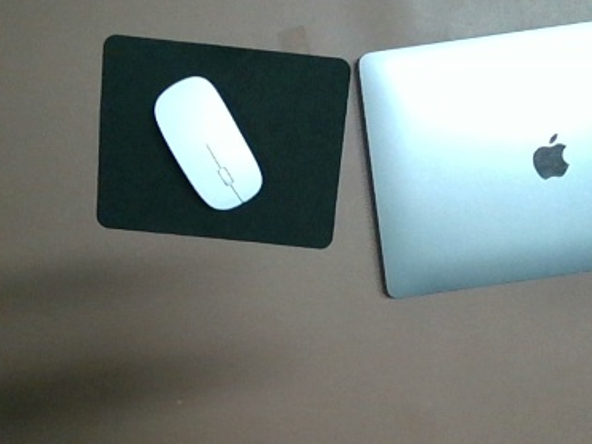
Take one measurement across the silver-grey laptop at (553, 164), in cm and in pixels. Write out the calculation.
Physical span ≈ 20.9 cm
Opposite edges: (535, 31), (569, 272)
Span in the image = √((569 − 535)² + (272 − 31)²) = 243 px
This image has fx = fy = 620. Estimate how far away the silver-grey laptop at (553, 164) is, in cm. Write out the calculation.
Depth = focal length × physical span / span in the image = 620 × 20.9 / 243 = 53.3 cm
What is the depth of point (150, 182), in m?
0.529
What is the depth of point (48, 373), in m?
0.561
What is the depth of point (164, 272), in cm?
54.5
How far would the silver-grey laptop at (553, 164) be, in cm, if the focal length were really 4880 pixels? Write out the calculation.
Depth = focal length × physical span / span in the image = 4880 × 20.9 / 243 = 419.7 cm
